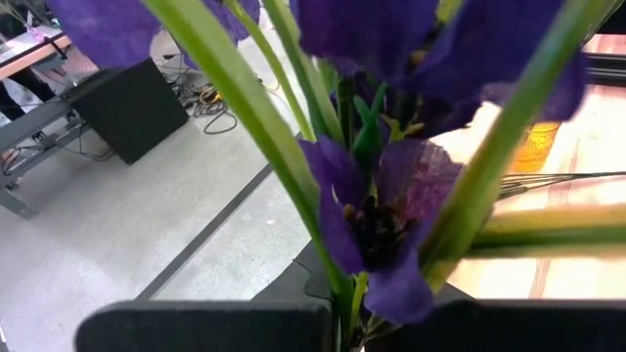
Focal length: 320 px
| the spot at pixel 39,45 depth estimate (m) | 1.96 |
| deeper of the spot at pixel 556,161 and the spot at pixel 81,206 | spot at pixel 81,206 |
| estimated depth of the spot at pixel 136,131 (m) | 2.28 |
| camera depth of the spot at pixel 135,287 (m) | 1.60 |
